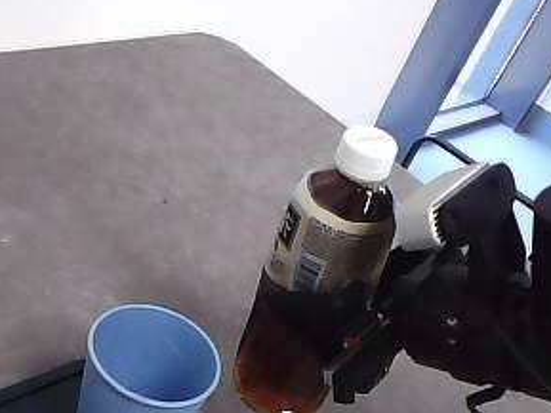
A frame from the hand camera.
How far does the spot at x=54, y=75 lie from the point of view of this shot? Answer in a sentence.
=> In camera coordinates, the spot at x=54, y=75 has a depth of 98.7 centimeters.
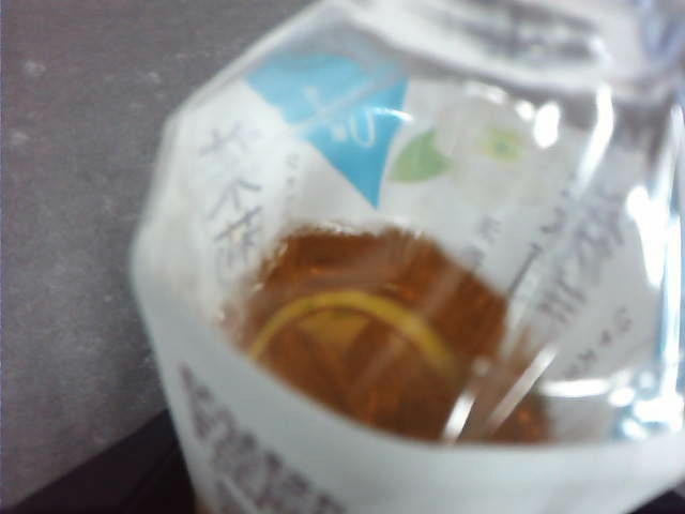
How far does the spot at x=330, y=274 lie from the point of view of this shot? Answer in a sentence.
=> In camera coordinates, the spot at x=330, y=274 has a depth of 26.0 centimeters.
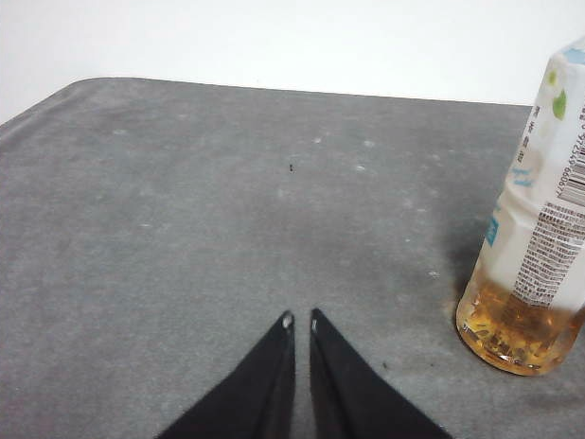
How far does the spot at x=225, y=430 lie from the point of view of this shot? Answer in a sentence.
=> In camera coordinates, the spot at x=225, y=430 has a depth of 6.9 centimeters.
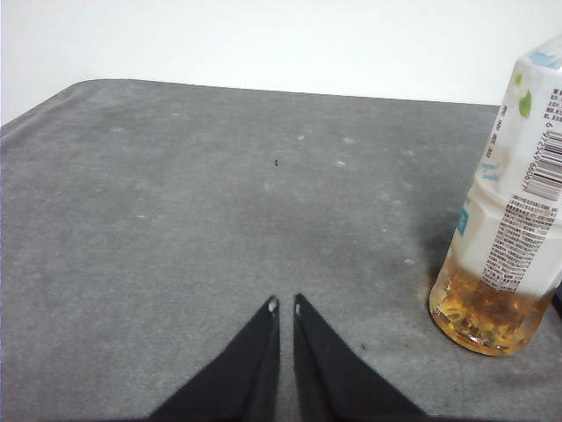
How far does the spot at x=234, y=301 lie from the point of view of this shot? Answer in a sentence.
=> In camera coordinates, the spot at x=234, y=301 has a depth of 28.4 centimeters.
